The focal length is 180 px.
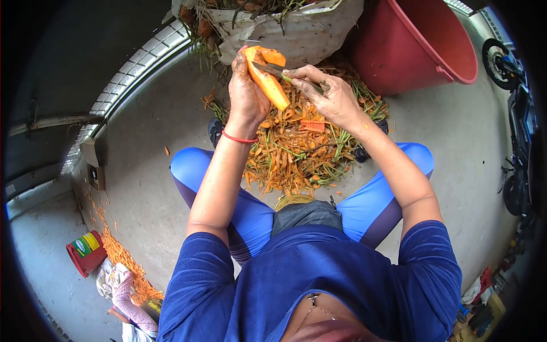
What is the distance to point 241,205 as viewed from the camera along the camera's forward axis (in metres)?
0.412

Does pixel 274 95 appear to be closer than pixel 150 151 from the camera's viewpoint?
Yes

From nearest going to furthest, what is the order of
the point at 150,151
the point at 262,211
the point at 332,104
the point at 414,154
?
the point at 332,104 < the point at 414,154 < the point at 262,211 < the point at 150,151

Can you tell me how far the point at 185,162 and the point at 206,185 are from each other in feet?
0.292

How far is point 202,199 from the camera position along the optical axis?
0.936 ft

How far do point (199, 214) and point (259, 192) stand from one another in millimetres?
594

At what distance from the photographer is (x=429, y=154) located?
0.293m

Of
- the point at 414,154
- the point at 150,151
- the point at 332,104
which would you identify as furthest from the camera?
the point at 150,151

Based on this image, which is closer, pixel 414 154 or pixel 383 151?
pixel 383 151

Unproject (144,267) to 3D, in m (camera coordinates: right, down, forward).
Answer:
(-1.168, 0.862, 1.060)

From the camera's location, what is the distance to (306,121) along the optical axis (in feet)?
2.234

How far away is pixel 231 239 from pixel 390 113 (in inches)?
35.72

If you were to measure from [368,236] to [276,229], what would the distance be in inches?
9.58

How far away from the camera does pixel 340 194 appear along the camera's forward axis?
2.731 ft

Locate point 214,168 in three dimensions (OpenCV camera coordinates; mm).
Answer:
(-101, -5, 284)

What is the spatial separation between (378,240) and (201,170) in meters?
0.472

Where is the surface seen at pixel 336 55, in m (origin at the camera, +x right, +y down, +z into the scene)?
(0.281, -0.528, 0.631)

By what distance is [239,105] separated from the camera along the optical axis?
0.819ft

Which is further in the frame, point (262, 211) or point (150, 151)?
point (150, 151)

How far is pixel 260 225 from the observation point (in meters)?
0.432

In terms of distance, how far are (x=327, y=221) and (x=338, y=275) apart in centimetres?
24.0

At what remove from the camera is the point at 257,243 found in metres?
0.417

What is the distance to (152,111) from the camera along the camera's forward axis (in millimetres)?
823
